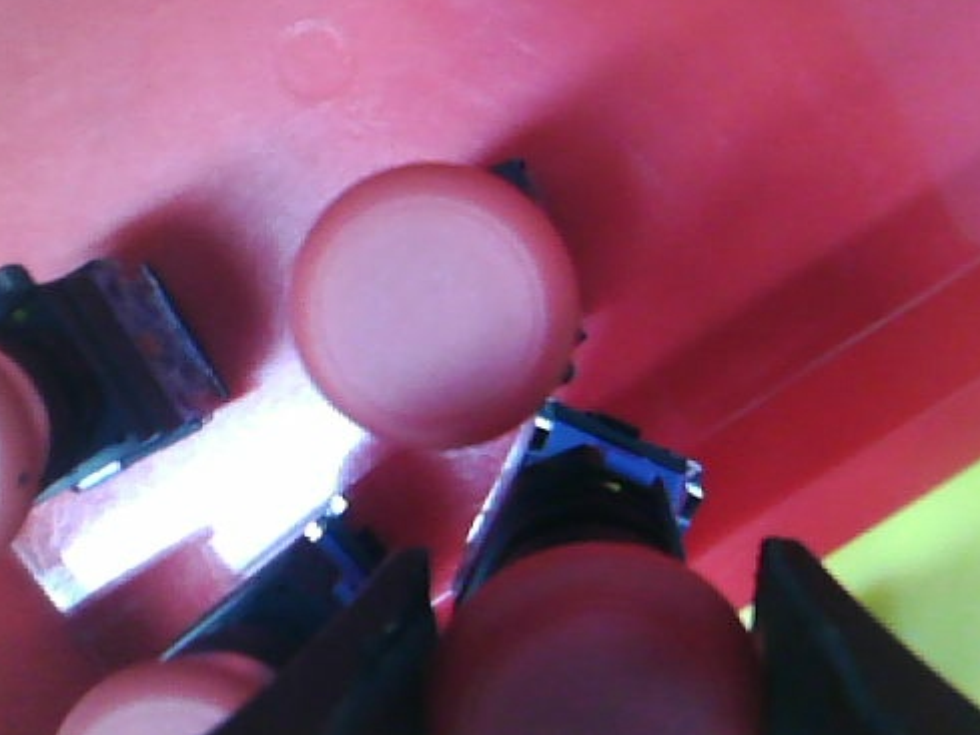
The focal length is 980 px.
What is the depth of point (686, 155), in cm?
20.1
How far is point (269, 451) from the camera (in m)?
0.209
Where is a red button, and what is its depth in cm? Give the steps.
Location: (596, 677)
Endpoints: (431, 699), (760, 699)
Size in pixels = 760 − 431 = 329 px
True size ≈ 3.3 cm
Depth = focal length × true size ÷ size in pixels = 980 × 3.3 ÷ 329 = 9.8 cm
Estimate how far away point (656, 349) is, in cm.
20.6
